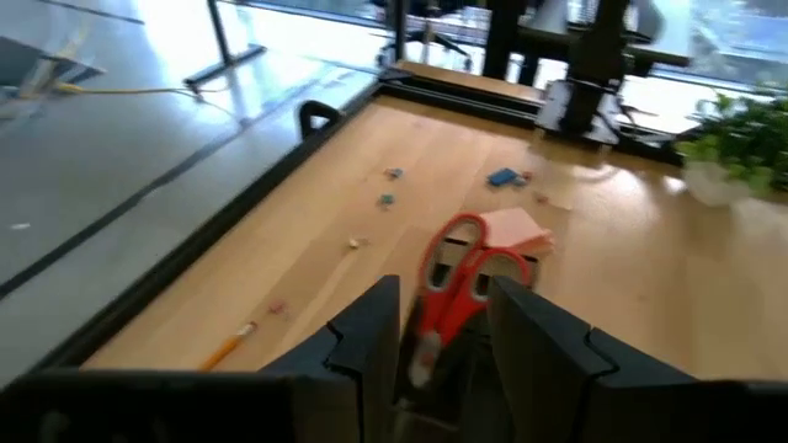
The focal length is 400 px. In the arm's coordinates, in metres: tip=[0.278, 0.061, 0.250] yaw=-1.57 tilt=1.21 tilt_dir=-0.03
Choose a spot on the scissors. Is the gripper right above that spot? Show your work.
Scissors: pixel (454, 286)
Going straight down, the gripper lands: below the image
Error right in the image: about 0.044 m
Error up in the image: about 0.130 m
Image right, in the arm's axes = (cos(yaw), sin(yaw)) = (cos(-1.57), sin(-1.57)) = (0.001, -1.000)
Image up, in the arm's axes = (-sin(yaw), cos(yaw)) = (1.000, 0.001)
Move = error right * image right + error up * image up = 0.044 * (0.001, -1.000) + 0.130 * (1.000, 0.001) = (0.130, -0.044) m
Target = tip + move = (0.278, 0.061) + (0.130, -0.044) = (0.408, 0.017) m
Distance to move = sqrt(0.130^2 + (-0.044)^2) = 0.137 m
Lined up (within 0.02 m)? 0.137 >= 0.02, so no
